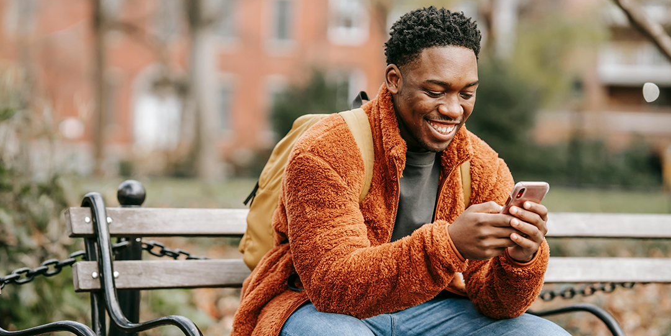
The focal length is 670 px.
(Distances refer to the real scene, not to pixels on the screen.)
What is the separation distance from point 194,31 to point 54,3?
555 inches

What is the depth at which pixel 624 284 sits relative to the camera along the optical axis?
3.11m

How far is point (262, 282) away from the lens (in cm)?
207

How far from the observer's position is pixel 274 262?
210cm

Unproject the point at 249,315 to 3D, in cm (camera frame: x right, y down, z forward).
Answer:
(-26, 45, 206)

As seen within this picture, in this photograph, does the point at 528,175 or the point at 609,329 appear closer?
the point at 609,329

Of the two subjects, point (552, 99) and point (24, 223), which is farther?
point (552, 99)

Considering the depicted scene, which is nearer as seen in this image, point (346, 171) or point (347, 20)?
point (346, 171)

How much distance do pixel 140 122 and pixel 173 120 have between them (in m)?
2.35

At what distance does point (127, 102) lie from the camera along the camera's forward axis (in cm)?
2437

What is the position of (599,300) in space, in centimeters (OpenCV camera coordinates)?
(190, 96, 490)

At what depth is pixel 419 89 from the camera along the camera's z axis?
1.95m

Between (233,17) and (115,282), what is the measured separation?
940 inches

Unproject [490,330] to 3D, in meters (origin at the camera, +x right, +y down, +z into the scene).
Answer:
(0.48, 0.51, 2.13)

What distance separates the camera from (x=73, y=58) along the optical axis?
22.7 m

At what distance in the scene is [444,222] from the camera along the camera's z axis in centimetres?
178

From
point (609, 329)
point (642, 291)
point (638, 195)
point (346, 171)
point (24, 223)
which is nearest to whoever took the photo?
point (346, 171)

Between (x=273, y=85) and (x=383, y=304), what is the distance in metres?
24.0

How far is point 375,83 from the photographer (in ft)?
83.5

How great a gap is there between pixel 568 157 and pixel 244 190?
13.0m

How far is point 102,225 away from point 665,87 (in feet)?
111

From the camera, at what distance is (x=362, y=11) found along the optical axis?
25.2 meters

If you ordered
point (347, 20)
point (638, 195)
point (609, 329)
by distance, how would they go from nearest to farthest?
point (609, 329) < point (638, 195) < point (347, 20)
